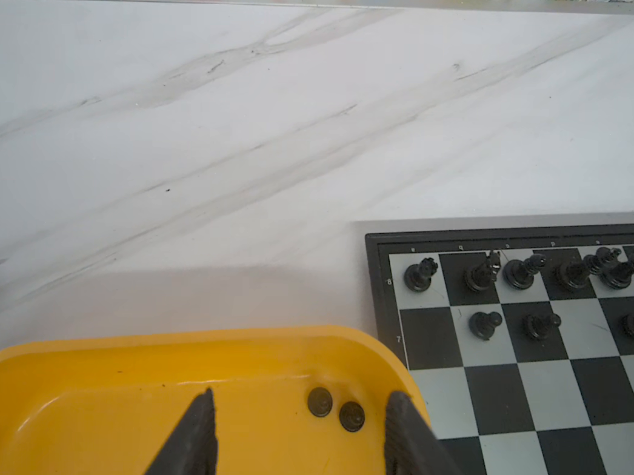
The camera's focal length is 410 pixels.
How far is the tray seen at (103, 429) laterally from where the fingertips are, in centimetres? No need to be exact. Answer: left 12 centimetres
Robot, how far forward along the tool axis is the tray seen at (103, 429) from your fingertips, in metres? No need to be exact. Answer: 0.10 metres
